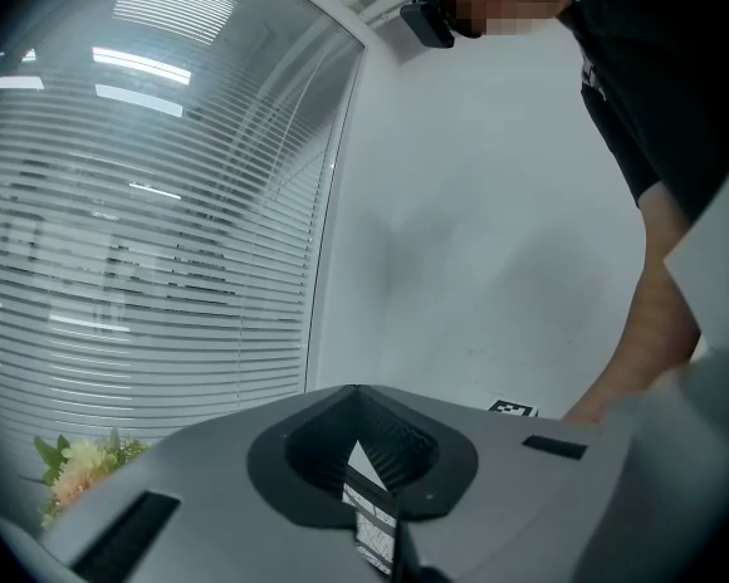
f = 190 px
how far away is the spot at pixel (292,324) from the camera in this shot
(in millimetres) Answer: 439 mm.
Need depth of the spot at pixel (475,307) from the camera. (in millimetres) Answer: 486 mm.
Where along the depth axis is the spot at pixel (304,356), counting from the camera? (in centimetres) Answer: 45.8 cm.
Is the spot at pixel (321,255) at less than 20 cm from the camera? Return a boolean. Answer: False
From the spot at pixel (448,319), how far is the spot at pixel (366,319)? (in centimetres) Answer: 25.0 cm.
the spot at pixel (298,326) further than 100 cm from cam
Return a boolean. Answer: False
